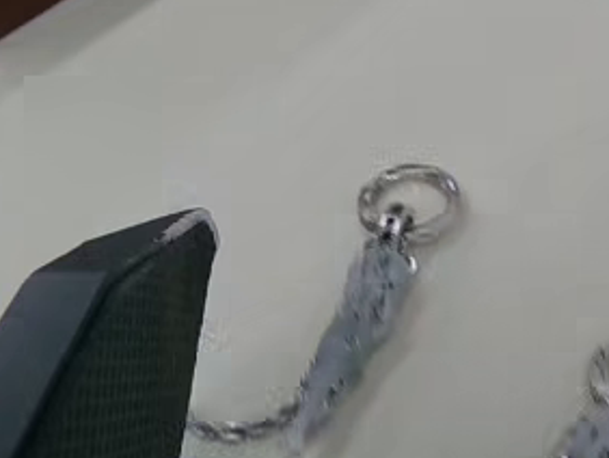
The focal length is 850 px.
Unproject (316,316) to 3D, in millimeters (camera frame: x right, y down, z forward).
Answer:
(3, 16, 159)

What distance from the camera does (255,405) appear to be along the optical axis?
15.2cm

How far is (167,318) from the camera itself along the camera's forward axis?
0.290ft

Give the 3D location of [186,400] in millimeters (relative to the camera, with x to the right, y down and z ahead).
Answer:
(-12, 18, 95)

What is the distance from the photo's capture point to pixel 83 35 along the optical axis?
0.731ft

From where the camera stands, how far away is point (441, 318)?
0.152 metres

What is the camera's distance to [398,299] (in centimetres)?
15.2

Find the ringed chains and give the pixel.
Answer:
(363, 307)

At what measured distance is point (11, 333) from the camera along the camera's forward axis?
72 mm

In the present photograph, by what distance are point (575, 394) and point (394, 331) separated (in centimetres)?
3.4

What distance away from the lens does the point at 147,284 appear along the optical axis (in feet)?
0.273

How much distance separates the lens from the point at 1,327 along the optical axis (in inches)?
2.87

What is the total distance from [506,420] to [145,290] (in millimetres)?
78
